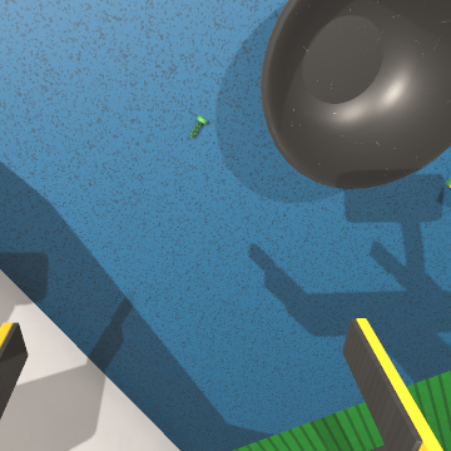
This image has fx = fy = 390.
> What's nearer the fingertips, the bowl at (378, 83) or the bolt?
the bolt
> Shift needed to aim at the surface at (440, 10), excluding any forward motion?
19.5 cm to the right; 9.0 cm up
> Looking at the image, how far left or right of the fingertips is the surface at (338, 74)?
13.5 cm to the right
